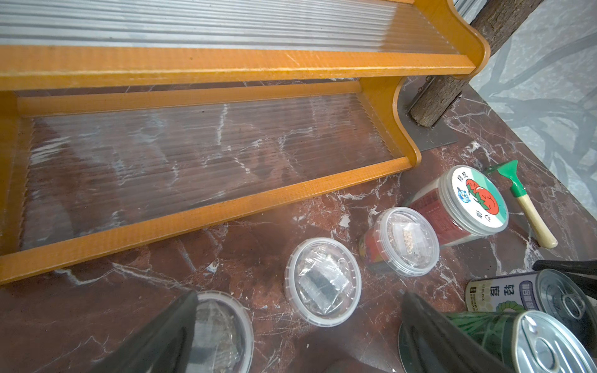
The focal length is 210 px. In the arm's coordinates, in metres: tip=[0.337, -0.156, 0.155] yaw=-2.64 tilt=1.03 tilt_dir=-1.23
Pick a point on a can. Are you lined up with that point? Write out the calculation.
Can: pixel (544, 290)
Where the gripper would land if lowered vertically: (262, 313)
Gap right in the picture ≈ 0.267 m
Gap up in the picture ≈ 0.015 m
Picture right, in the arm's axes = (cos(yaw), sin(yaw)) = (cos(-2.64), sin(-2.64)) = (-0.877, -0.481)
Picture up, in the arm's axes = (-sin(yaw), cos(yaw)) = (0.481, -0.877)
Move = gap right * picture right + gap up * picture up = 0.267 * (-0.877, -0.481) + 0.015 * (0.481, -0.877) = (-0.227, -0.142) m
Goal = tip + move = (0.337, -0.156) + (-0.227, -0.142) = (0.110, -0.298) m
Length of the move = sqrt((-0.227)^2 + (-0.142)^2) = 0.268 m
Lined up (within 0.02 m)? 0.268 >= 0.02, so no
